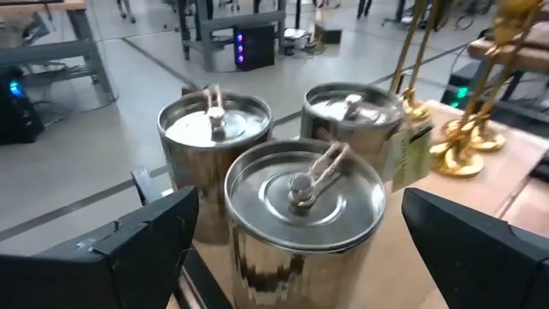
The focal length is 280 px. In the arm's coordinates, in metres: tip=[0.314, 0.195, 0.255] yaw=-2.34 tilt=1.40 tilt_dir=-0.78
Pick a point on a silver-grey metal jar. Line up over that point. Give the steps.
Silver-grey metal jar: pixel (300, 247)
Spot straight below the gripper: (298, 232)
Gap right in the picture: about 0.001 m
Gap up in the picture: about -0.008 m
Picture right, in the arm's axes = (cos(yaw), sin(yaw)) = (cos(-2.34), sin(-2.34)) = (-0.696, -0.718)
Picture up, in the arm's axes = (-sin(yaw), cos(yaw)) = (0.718, -0.696)
Move = gap right * picture right + gap up * picture up = 0.001 * (-0.696, -0.718) + (-0.008) * (0.718, -0.696) = (-0.006, 0.005) m
Goal = tip + move = (0.314, 0.195) + (-0.006, 0.005) = (0.308, 0.200) m
Length of the move = sqrt((-0.006)^2 + 0.005^2) = 0.008 m
Lined up before moving (within 0.02 m)? 0.008 < 0.02, so yes
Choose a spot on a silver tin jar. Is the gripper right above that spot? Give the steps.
Silver tin jar: pixel (353, 112)
Spot straight below the gripper: (298, 232)
Gap right in the picture: about 0.046 m
Gap up in the picture: about 0.109 m
Picture right, in the arm's axes = (cos(yaw), sin(yaw)) = (cos(-2.34), sin(-2.34)) = (-0.696, -0.718)
Picture up, in the arm's axes = (-sin(yaw), cos(yaw)) = (0.718, -0.696)
Move = gap right * picture right + gap up * picture up = 0.046 * (-0.696, -0.718) + 0.109 * (0.718, -0.696) = (0.046, -0.109) m
Goal = tip + move = (0.314, 0.195) + (0.046, -0.109) = (0.360, 0.086) m
Length of the move = sqrt(0.046^2 + (-0.109)^2) = 0.118 m
Lined up (within 0.02 m)? 0.118 >= 0.02, so no
